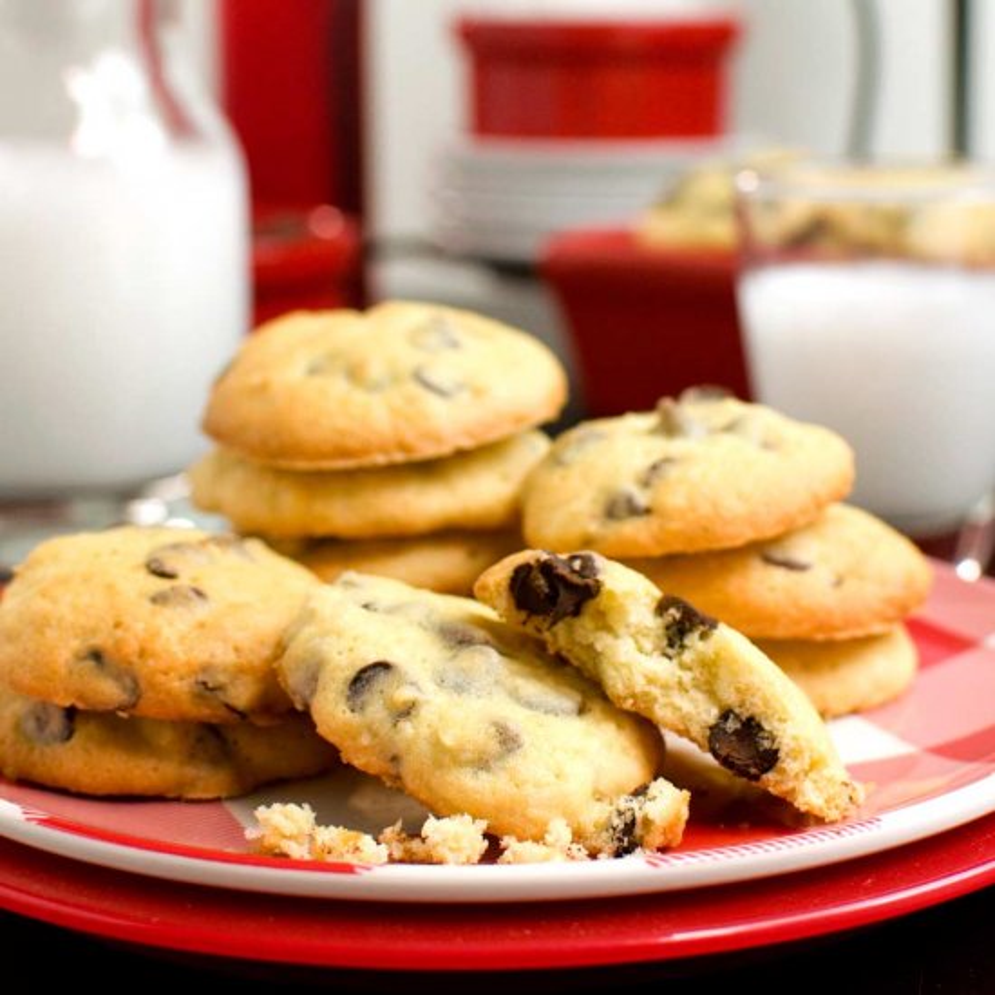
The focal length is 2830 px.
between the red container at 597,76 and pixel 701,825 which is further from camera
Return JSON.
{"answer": "red container at 597,76"}
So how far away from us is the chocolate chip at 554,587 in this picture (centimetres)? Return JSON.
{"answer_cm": 46.6}
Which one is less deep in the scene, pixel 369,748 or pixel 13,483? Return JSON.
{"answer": "pixel 369,748"}
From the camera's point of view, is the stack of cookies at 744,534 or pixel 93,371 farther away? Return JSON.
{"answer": "pixel 93,371"}
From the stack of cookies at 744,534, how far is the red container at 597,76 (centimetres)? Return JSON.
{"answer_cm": 61.6}
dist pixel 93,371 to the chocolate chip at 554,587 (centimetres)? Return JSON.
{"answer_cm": 29.8}
